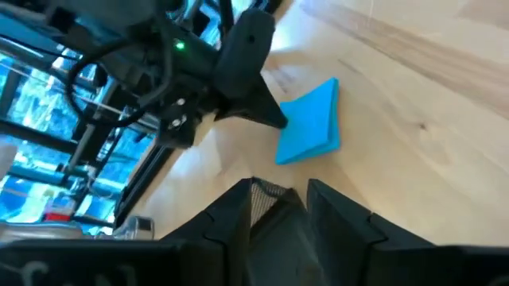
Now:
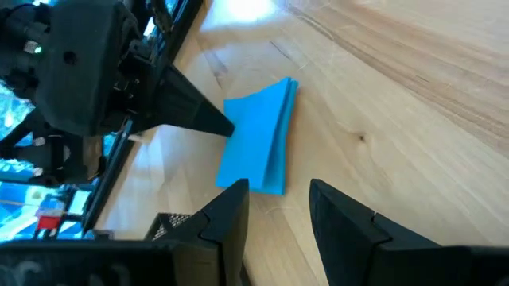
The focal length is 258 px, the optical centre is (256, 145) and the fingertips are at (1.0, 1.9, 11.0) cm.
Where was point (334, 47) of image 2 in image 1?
[398, 65]
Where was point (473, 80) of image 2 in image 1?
out of view
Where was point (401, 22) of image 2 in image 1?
[456, 50]
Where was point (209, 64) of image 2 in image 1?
[274, 77]
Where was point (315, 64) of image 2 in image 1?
[381, 77]
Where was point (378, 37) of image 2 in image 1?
[437, 60]
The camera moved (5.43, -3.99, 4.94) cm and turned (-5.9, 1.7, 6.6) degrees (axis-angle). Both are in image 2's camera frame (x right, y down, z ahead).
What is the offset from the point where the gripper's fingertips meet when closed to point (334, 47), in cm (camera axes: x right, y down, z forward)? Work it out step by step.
Match in image 1: (398, 65)
Lens distortion: small
Without the rotation = (398, 65) rotated by (5.9, -1.7, -6.6) degrees = (382, 20)
Shift in x = 382 − 334 = 48 px
Pixels from centre = 382 − 256 = 126 px
Depth = (focal length × move right − pixels from centre × move ahead) ÷ shift = (258 × 5.43 − 126 × 4.94) ÷ 48 = (1400.94 − 622.44) ÷ 48 = 778.5 ÷ 48 = 16.2 cm
Right of the camera = (x − centre x) × depth ÷ focal length = (334 − 256) × 16.2 ÷ 258 = 4.9 cm
Down from the camera = (y − centre y) × depth ÷ focal length = (47 − 145) × 16.2 ÷ 258 = -6.2 cm
Offset = (right, down, depth) − fingertips = (4.9, -6.2, 16.2) − (1.0, 1.9, 11.0) = (3.9, -8.1, 5.2) cm
Would closing now pinch that exact spot? no
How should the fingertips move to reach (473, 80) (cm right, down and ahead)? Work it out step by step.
Match in image 1: out of view, so can't triangulate
Depth ≈ 9.7 cm
Right of the camera = (x − centre x) × depth ÷ focal length = (473 − 256) × 9.7 ÷ 258 = 8.2 cm
Down from the camera = (y − centre y) × depth ÷ focal length = (80 − 145) × 9.7 ÷ 258 = -2.4 cm
Offset = (right, down, depth) − fingertips = (8.2, -2.4, 9.7) − (1.0, 1.9, 11.0) = (7.2, -4.3, -1.3) cm
Would closing now pinch that exact spot? no
